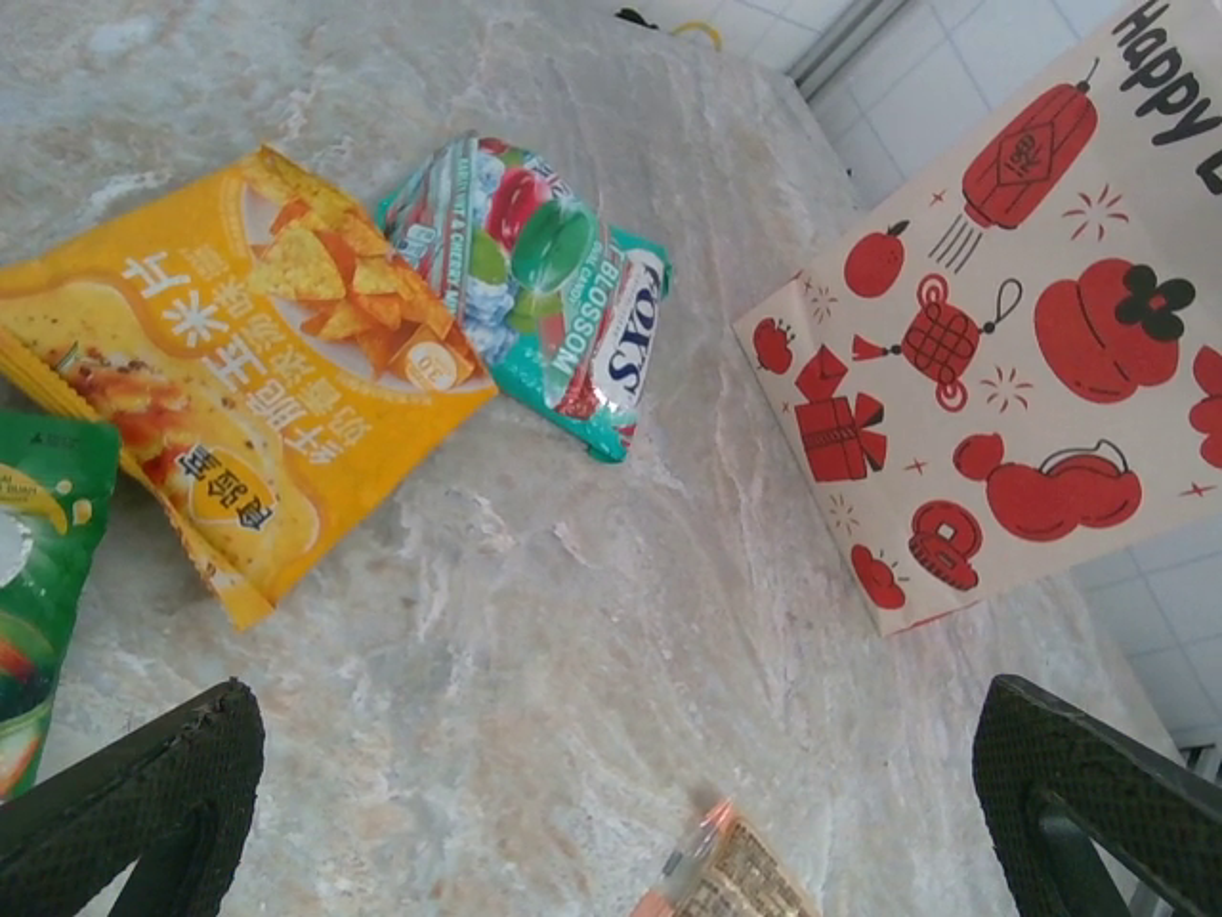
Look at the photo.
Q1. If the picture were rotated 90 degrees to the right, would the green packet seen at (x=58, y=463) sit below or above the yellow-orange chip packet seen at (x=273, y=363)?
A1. above

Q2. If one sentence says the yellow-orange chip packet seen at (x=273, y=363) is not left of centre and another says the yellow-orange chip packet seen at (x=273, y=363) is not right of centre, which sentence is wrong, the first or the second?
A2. the first

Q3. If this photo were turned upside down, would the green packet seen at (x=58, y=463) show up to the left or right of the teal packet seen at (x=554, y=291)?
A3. right

